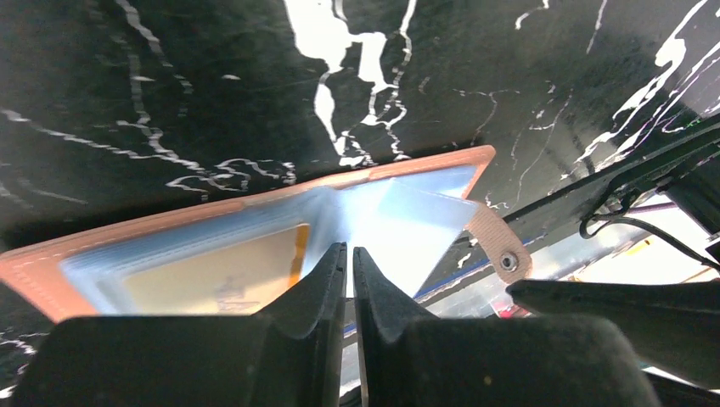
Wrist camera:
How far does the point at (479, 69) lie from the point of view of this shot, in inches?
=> The point at (479, 69) sits about 4.3 in away.
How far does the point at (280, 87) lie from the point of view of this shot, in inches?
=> The point at (280, 87) sits about 3.3 in away.
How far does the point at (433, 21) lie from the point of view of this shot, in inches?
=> The point at (433, 21) sits about 3.5 in away.
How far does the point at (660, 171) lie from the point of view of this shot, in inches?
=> The point at (660, 171) sits about 11.8 in away.
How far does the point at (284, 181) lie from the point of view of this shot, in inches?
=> The point at (284, 181) sits about 4.5 in away.
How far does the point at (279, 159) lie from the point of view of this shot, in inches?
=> The point at (279, 159) sits about 4.1 in away.
